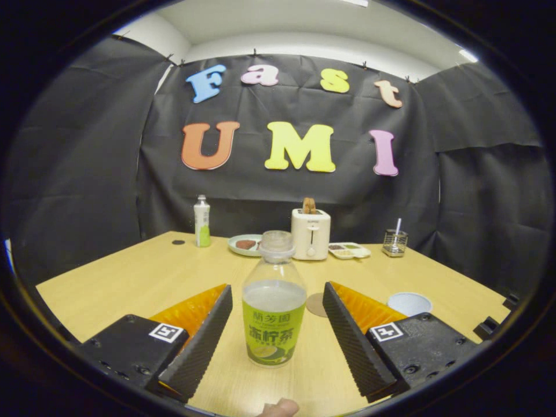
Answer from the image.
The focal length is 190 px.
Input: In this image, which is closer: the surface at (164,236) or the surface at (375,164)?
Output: The surface at (164,236) is closer to the camera.
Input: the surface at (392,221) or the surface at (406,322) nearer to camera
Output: The surface at (406,322) is in front.
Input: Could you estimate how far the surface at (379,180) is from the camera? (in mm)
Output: Maybe 848 millimetres.
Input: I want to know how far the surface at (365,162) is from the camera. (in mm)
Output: 842 millimetres or so.
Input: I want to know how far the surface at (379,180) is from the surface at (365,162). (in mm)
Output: ~130 millimetres
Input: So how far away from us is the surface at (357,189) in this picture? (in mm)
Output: Around 849 millimetres.
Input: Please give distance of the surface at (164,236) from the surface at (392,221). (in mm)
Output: About 1136 millimetres apart.
